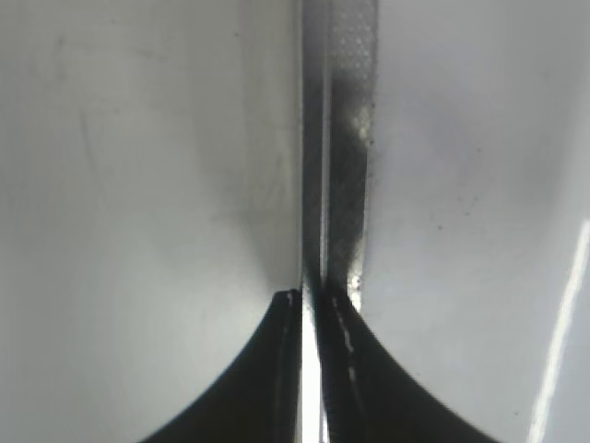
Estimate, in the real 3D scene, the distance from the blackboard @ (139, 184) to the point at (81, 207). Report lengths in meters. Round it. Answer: I'd say 0.02m.
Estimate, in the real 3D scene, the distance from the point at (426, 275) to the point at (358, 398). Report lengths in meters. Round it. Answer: I'd say 0.07m.
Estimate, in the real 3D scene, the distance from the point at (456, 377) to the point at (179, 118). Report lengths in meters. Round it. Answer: I'd say 0.12m.
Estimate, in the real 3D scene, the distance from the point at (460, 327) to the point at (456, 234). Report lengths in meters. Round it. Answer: I'd say 0.03m.
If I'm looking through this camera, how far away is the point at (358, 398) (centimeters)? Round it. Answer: Its depth is about 7cm.
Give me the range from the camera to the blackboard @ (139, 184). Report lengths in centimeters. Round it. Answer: Estimated at 12cm.
